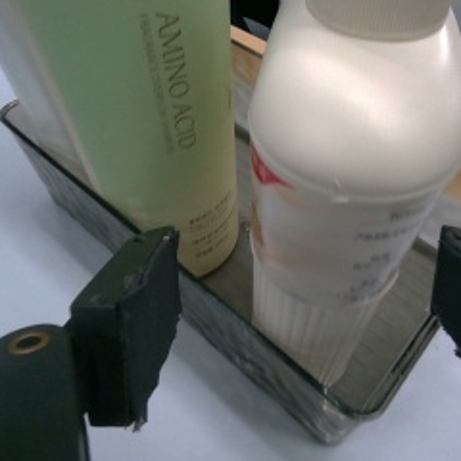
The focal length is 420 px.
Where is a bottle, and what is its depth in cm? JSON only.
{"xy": [360, 108], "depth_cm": 8.6}
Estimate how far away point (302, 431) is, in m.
0.218
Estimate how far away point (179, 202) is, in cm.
20.1
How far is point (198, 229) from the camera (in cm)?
22.3
